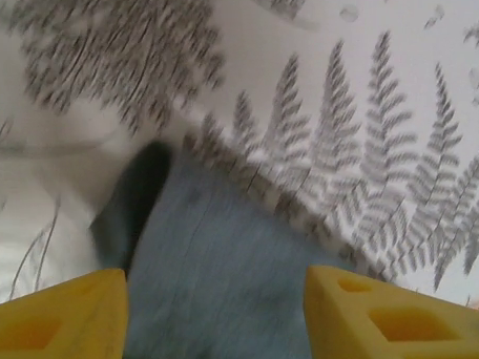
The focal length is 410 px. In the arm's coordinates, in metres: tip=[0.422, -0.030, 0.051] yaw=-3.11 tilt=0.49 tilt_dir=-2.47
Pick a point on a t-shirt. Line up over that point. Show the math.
T-shirt: at (215, 272)
Where the gripper would land: (175, 237)
Offset right in the image ≈ 0.013 m
Offset up in the image ≈ -0.013 m
Image right, in the arm's axes = (cos(yaw), sin(yaw)) = (cos(-3.11), sin(-3.11)) = (-1.000, -0.032)
Image up, in the arm's axes = (-sin(yaw), cos(yaw)) = (0.032, -1.000)
Move = offset right × image right + offset up × image up = 0.013 × (-1.000, -0.032) + (-0.013) × (0.032, -1.000) = (-0.013, 0.013) m
New position = tip + move = (0.422, -0.030) + (-0.013, 0.013) = (0.409, -0.017) m
Distance to move = √((-0.013)² + 0.013²) = 0.018 m
Lined up before moving (within 0.02 m)? 0.018 < 0.02, so yes
